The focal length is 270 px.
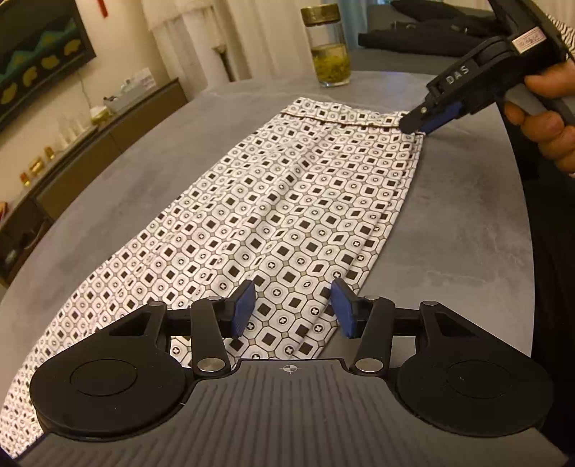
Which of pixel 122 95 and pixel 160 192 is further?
pixel 122 95

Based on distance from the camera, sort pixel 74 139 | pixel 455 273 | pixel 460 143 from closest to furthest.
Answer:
pixel 455 273, pixel 460 143, pixel 74 139

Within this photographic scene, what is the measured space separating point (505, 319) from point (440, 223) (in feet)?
0.293

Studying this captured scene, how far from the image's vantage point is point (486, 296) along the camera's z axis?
13.8 cm

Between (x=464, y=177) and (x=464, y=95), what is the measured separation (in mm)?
76

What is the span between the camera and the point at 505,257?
149 mm

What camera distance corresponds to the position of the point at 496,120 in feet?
0.836

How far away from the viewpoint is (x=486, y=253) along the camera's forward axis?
15.6 cm

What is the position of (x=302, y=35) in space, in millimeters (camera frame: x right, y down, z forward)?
(49, -1199, 1373)

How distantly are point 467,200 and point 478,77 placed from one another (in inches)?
4.06

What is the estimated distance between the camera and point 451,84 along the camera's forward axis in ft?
0.564

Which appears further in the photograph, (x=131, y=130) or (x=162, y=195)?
(x=131, y=130)

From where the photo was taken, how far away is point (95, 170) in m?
1.207

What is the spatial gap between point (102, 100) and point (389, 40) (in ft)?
5.893

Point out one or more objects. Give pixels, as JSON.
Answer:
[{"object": "grey table", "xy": [151, 151]}, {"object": "patterned cloth", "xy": [288, 201]}]

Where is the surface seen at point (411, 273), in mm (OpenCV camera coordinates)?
(78, 30, 166)

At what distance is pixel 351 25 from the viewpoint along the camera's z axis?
3.981ft

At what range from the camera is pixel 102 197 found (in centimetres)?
37.3
